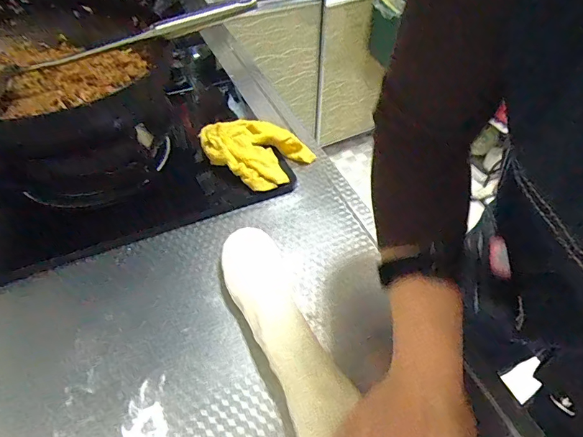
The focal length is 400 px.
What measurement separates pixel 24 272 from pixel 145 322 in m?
0.166

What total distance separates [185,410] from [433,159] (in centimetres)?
32.2

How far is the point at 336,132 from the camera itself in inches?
64.56

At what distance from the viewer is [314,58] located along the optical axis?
1362 millimetres

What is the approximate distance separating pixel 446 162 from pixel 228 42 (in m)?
0.957

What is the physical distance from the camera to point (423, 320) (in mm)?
329

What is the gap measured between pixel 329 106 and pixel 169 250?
1181 millimetres

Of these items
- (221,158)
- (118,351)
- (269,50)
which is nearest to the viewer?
(118,351)

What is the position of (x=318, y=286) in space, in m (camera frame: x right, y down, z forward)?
(0.030, 0.077, 0.455)

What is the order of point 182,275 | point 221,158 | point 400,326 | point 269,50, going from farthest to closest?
point 269,50 → point 221,158 → point 182,275 → point 400,326

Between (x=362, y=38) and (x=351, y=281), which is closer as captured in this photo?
(x=351, y=281)

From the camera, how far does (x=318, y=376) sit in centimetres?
35.1

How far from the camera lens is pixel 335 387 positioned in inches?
13.48

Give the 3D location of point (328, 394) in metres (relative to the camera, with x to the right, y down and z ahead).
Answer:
(0.032, 0.148, 0.338)

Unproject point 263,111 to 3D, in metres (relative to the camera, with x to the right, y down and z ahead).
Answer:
(-0.107, -0.413, 1.562)

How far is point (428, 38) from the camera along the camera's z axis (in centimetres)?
30.2

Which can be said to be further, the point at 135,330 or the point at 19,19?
the point at 19,19

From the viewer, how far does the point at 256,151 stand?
563mm

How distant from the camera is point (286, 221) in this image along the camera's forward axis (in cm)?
52.1

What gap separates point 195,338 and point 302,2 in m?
1.079

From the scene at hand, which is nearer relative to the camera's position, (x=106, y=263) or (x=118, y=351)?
(x=118, y=351)

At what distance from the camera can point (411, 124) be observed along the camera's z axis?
34.2 cm

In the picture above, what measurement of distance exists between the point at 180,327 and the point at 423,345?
0.247 metres
